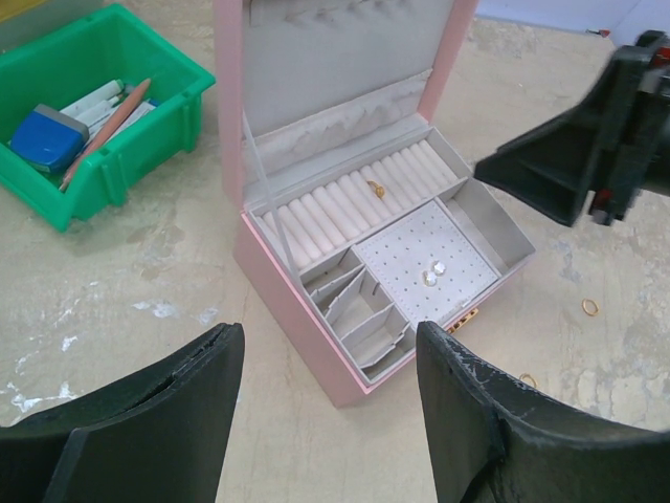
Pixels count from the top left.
The lateral move that lines the hand up with the green bin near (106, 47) is 22.2 cm to the left.
Straight-line range from the fingertips to the box lid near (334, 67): 25.0 cm.
Moving straight along its axis, the tool tip reaches the level of the green bin after 34.3 cm.
